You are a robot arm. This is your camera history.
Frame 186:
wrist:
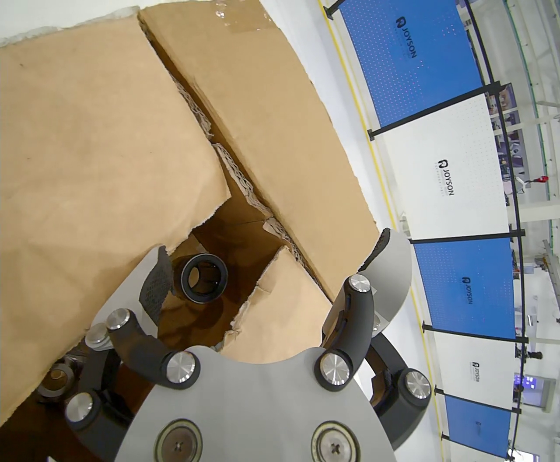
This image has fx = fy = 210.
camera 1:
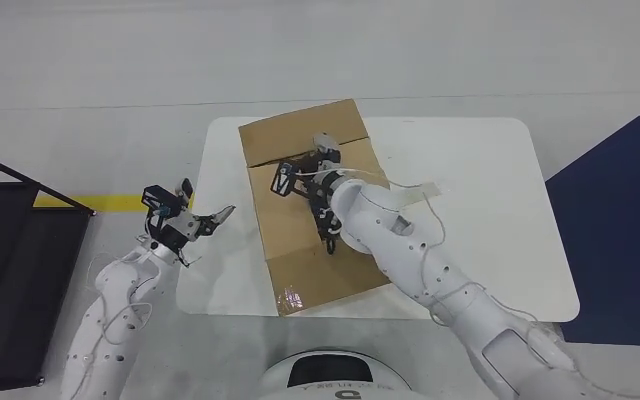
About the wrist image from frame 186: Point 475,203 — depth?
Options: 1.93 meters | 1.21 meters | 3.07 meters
1.93 meters

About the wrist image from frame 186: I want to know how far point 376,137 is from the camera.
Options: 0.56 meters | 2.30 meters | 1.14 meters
2.30 meters

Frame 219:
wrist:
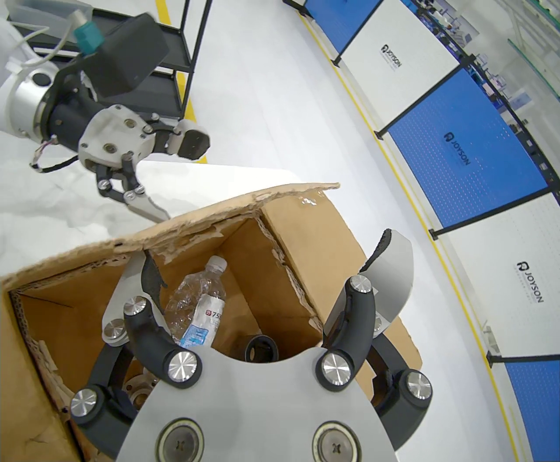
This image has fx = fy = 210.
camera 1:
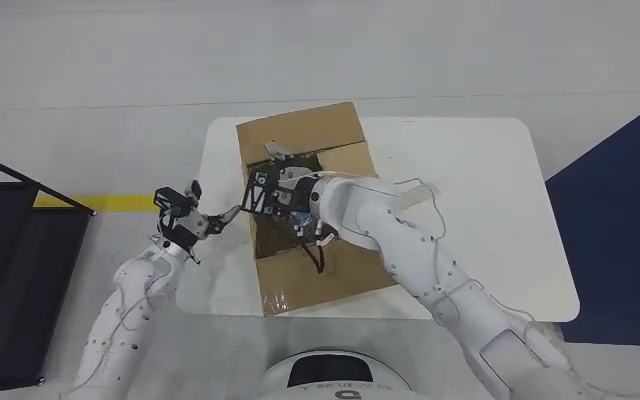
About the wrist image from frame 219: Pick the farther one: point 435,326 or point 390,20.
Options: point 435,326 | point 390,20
point 390,20

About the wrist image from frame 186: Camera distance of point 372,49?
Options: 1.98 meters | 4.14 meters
1.98 meters

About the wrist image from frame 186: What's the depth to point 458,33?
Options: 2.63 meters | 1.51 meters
1.51 meters

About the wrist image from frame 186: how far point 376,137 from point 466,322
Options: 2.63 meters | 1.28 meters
2.63 meters

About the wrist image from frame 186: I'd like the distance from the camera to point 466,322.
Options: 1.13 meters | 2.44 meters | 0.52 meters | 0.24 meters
2.44 meters

